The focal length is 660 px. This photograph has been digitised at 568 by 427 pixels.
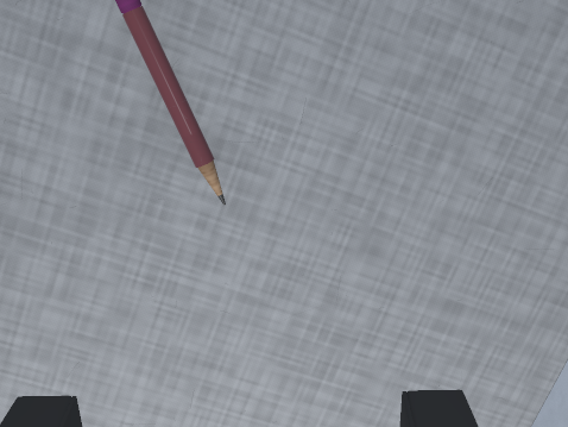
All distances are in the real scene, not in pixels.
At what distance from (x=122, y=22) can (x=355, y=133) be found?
127 millimetres

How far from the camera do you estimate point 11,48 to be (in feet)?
1.05

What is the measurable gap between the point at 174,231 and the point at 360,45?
13.5cm

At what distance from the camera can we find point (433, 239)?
365 mm

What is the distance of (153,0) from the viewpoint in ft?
1.04

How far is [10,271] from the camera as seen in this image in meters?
0.35

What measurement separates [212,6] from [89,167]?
10.1cm

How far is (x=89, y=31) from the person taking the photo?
1.050ft

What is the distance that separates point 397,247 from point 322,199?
5.1cm

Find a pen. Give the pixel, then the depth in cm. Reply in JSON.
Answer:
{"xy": [166, 83], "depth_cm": 32.0}

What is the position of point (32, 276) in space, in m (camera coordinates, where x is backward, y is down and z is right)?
(-0.353, 0.033, -0.133)

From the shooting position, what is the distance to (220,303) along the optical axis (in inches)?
14.41

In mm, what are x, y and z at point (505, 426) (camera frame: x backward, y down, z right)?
(-404, 130, 135)

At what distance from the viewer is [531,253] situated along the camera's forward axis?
372mm

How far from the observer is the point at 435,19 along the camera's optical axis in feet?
1.08
